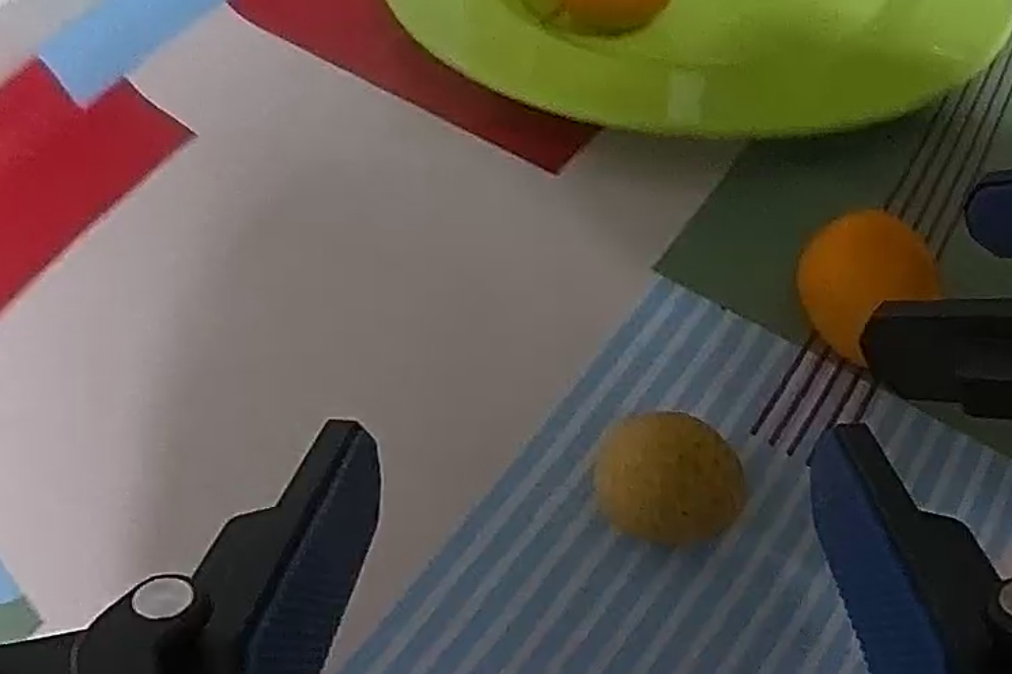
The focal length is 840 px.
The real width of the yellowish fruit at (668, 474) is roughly 2.8 centimeters.
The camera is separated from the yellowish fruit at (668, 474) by 14.6 centimeters.
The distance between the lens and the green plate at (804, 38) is 24.9 centimeters.
